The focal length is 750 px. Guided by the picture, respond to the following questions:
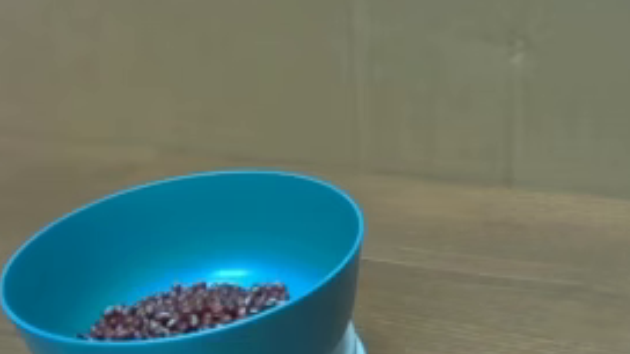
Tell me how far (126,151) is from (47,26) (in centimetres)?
15.6

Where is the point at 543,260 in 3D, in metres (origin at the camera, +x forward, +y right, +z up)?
(0.516, 0.162, -0.059)

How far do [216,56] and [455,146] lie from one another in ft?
0.823

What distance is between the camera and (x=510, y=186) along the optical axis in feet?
2.121

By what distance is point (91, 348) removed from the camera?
11.55 inches

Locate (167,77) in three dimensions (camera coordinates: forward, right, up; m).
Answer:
(0.786, -0.146, 0.100)

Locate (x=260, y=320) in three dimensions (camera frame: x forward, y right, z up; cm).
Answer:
(29.3, -2.0, -5.6)

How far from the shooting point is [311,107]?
71.6cm

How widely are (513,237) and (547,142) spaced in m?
0.108

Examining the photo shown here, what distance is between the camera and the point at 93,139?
0.867 metres

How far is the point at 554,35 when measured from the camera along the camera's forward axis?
1.923 ft

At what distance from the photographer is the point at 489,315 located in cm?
46.1

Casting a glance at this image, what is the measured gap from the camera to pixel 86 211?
1.366 feet

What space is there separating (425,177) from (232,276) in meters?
0.288

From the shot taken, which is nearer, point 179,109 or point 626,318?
point 626,318

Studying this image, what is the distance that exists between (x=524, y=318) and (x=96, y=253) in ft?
0.832

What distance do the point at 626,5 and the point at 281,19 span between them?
30.3cm

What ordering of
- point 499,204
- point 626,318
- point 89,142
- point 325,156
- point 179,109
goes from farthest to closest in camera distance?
1. point 89,142
2. point 179,109
3. point 325,156
4. point 499,204
5. point 626,318

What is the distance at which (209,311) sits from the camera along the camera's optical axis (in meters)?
0.384

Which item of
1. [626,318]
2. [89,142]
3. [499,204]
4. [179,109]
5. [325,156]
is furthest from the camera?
[89,142]

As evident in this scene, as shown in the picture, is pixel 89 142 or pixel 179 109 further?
pixel 89 142

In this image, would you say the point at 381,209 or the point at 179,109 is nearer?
the point at 381,209

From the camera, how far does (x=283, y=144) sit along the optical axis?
2.448ft
